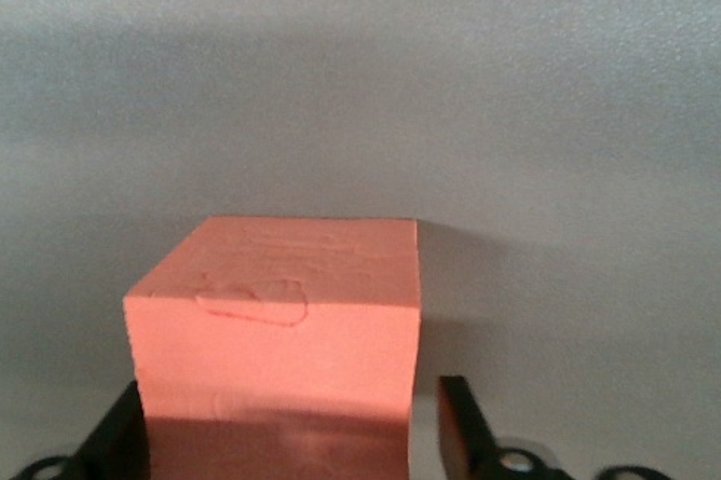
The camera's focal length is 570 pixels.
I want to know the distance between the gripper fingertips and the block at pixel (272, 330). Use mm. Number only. 58
